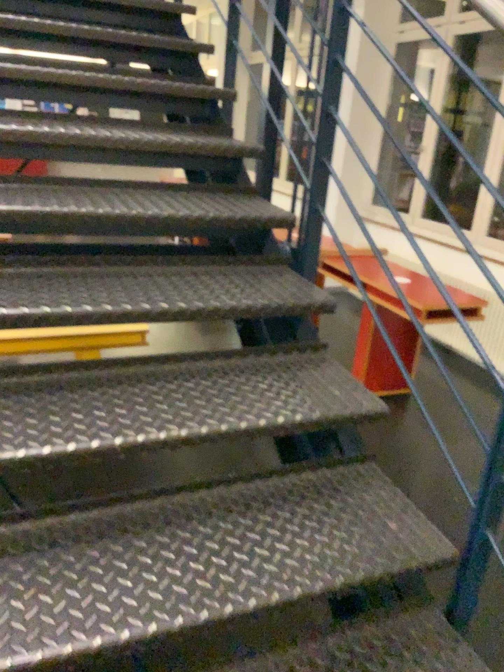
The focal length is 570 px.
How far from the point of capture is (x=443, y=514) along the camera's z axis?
2.80m

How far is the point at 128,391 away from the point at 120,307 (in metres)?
0.22

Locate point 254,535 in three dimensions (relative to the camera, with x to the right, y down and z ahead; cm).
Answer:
(1, 41, 113)

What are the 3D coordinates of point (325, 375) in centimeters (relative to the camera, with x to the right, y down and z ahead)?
(19, 12, 148)

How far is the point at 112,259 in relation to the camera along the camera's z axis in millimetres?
1645

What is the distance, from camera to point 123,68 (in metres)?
2.19

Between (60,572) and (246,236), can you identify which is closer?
(60,572)

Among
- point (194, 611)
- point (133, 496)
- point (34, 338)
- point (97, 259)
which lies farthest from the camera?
point (34, 338)

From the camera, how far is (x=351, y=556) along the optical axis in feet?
3.60

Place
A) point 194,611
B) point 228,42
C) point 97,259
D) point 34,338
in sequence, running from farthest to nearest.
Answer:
1. point 34,338
2. point 228,42
3. point 97,259
4. point 194,611

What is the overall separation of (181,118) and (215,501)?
147 cm

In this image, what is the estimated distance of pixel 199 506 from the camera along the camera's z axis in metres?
1.20

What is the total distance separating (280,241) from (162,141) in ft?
1.63

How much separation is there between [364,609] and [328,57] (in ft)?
4.82

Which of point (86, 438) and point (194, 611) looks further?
point (86, 438)

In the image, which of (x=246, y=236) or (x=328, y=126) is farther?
(x=246, y=236)

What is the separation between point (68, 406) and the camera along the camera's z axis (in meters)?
1.19

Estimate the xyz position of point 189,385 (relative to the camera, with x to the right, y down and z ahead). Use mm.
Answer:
(-146, 134, 1330)

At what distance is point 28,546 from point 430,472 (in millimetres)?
2583

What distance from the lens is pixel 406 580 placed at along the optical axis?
140 centimetres

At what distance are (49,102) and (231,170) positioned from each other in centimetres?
67

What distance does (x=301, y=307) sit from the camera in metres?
1.52

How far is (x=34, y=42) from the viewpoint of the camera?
6.97ft
